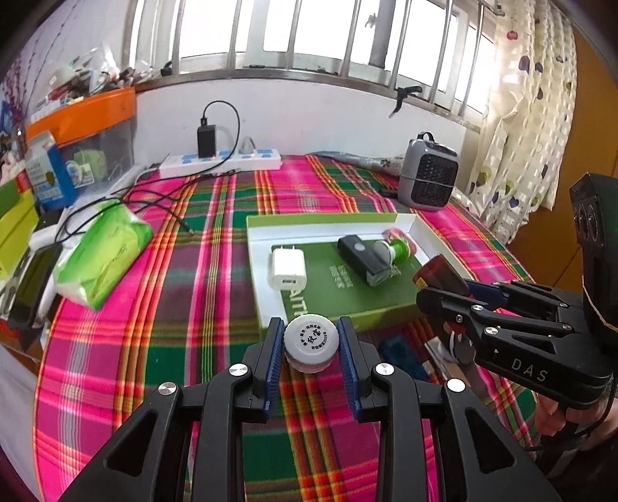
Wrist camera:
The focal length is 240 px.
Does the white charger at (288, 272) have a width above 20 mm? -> yep
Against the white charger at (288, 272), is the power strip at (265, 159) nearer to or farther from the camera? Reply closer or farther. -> farther
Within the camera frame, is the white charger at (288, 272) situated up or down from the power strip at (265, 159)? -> down
